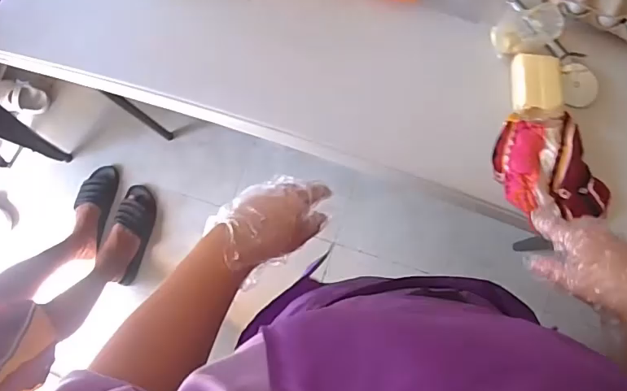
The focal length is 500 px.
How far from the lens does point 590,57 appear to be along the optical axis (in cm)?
59.8

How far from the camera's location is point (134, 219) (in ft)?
4.466

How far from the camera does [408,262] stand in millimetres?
1284

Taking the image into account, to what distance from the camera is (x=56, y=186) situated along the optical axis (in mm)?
1455

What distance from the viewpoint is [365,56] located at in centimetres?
65.4
